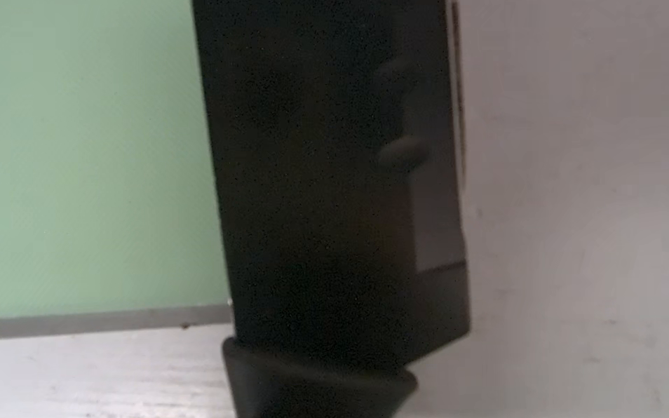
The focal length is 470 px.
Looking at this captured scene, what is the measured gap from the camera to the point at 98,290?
0.362 feet

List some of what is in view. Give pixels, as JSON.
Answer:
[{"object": "knife", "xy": [314, 73]}]

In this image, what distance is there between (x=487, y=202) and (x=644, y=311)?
43mm

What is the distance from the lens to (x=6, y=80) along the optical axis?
10.3 cm

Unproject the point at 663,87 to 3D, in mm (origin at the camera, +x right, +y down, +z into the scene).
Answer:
(71, -25, 108)

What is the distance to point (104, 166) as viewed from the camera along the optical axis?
106 millimetres

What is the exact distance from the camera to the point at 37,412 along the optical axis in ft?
0.375

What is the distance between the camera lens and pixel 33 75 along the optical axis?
10.3 cm

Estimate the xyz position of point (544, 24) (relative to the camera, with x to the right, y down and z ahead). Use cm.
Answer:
(4.5, -3.8, 10.6)

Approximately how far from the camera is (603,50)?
10.7 centimetres

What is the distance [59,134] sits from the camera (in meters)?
0.105

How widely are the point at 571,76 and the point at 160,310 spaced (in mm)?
106

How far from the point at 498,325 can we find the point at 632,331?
0.030 meters

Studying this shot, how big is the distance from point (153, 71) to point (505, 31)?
0.259ft

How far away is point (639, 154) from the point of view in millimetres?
110
